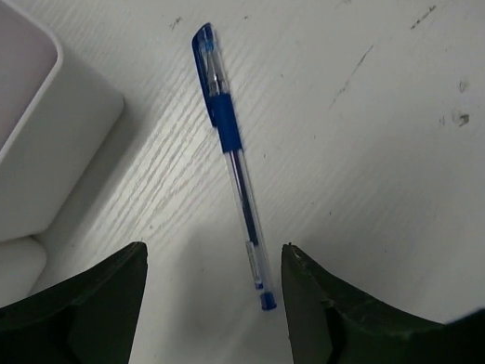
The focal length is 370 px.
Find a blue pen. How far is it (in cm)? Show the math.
Position in the image: (212, 78)
Edges: (199, 29), (273, 307)
Apparent size = √((273 - 199)² + (307 - 29)²) = 288 px
Actual size ≈ 14.9 cm
Distance = focal length × actual size / apparent size = 370 × 14.9 / 288 = 19.1 cm
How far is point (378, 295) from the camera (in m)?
0.19
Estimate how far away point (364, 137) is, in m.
0.19
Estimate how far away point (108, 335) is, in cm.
10.4
